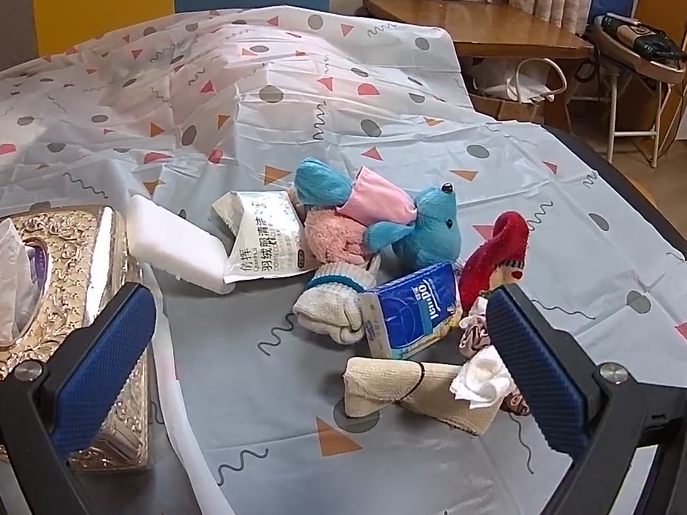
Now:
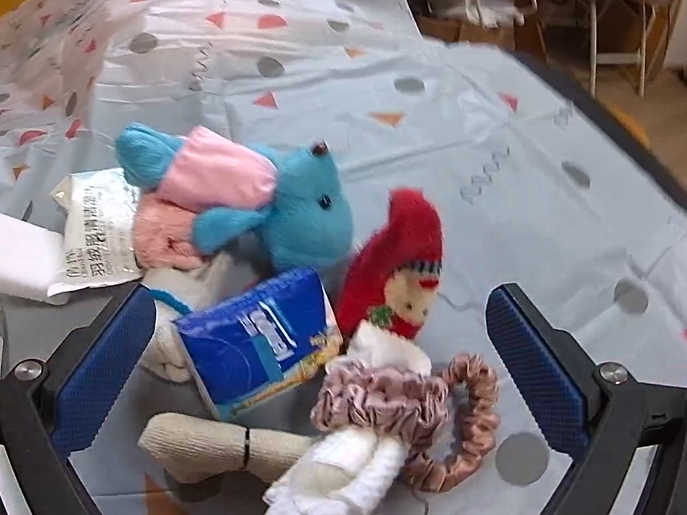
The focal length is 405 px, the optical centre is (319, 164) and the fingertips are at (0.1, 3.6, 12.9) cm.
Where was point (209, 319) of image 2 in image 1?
[395, 287]
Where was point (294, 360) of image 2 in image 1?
[438, 321]
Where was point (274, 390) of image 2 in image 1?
[425, 342]
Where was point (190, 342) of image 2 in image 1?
[383, 301]
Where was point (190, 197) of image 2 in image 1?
[366, 212]
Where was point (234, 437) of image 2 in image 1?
[413, 367]
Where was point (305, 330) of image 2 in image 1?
[445, 301]
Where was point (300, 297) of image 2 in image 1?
[443, 279]
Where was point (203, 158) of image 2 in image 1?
[372, 187]
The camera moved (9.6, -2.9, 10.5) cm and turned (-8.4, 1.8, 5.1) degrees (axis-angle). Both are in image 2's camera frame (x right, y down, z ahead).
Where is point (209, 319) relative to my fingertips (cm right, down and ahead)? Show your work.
Match in image 1: (395, 287)
Lens distortion: too large to triangulate
Depth ≈ 16.6 cm
Right of the camera ≈ -4.9 cm
Down from the camera ≈ 6.8 cm
From the fingertips = (right, down, depth) − fingertips = (-4.9, 6.8, 16.6) − (0.1, 3.6, 12.9) = (-5.0, 3.2, 3.7) cm
Between the fingers? no
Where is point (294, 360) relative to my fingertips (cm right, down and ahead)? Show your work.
Match in image 1: (438, 321)
Lens distortion: too large to triangulate
Depth ≈ 17.6 cm
Right of the camera ≈ -1.2 cm
Down from the camera ≈ 9.3 cm
From the fingertips = (right, down, depth) − fingertips = (-1.2, 9.3, 17.6) − (0.1, 3.6, 12.9) = (-1.3, 5.7, 4.7) cm
Between the fingers? no
